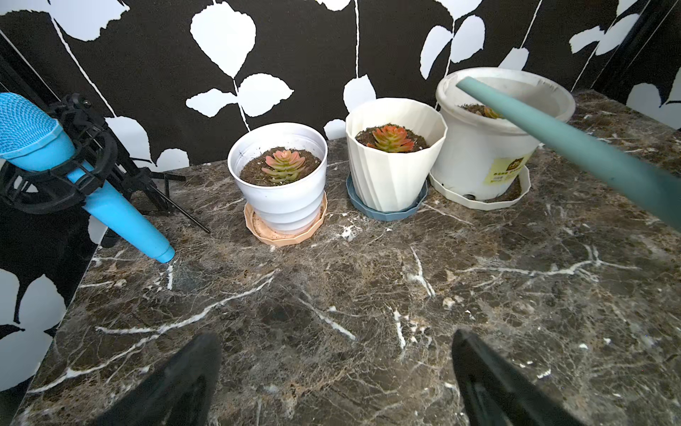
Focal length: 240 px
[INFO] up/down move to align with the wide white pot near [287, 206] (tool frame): 4.8 cm down
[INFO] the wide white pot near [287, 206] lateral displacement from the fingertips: 5.9 cm left
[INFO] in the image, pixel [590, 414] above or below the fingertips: below
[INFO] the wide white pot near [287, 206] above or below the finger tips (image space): above
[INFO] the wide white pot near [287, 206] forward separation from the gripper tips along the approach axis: 20.7 cm
